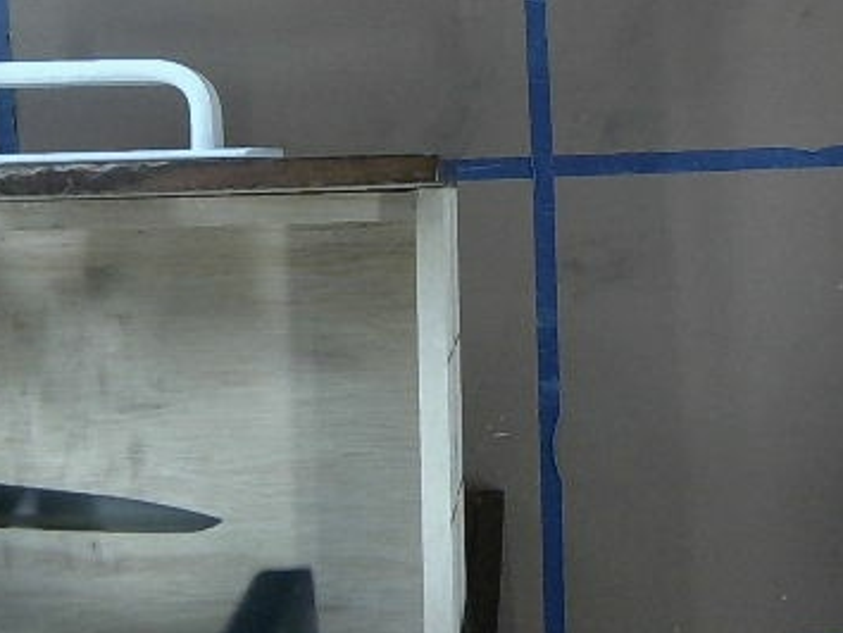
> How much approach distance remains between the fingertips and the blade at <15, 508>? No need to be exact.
224 mm
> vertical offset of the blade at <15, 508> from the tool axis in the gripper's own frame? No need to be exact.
down by 78 mm
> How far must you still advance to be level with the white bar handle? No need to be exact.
211 mm
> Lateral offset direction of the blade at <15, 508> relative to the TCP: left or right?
left
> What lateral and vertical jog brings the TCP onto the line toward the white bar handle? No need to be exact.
left by 163 mm / up by 75 mm
